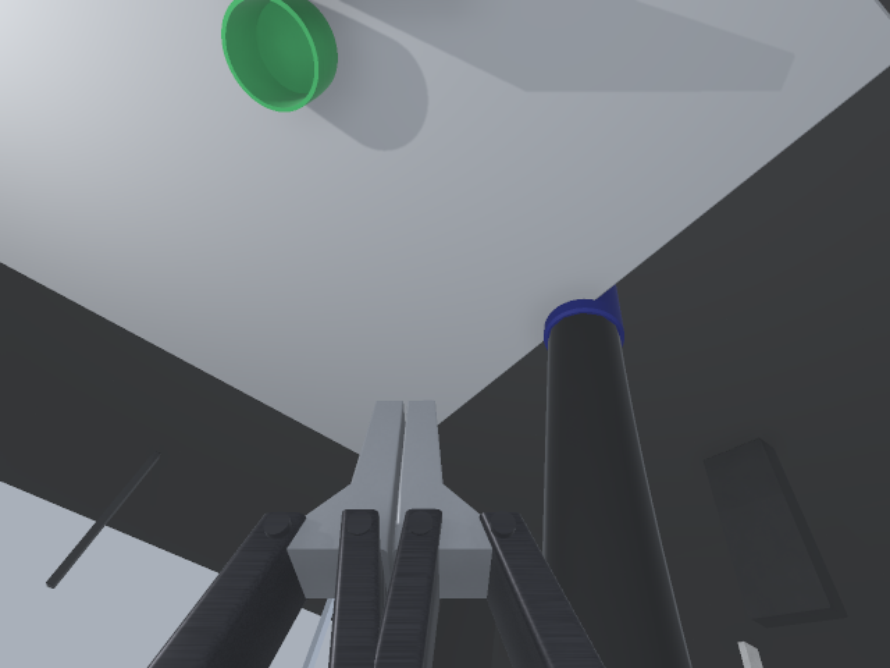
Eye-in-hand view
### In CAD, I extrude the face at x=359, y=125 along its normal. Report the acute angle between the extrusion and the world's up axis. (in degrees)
0

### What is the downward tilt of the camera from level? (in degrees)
48

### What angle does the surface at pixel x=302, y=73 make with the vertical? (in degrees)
90

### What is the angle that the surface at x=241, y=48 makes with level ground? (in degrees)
88

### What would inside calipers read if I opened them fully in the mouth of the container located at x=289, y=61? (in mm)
75

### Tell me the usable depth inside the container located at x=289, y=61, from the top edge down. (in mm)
43

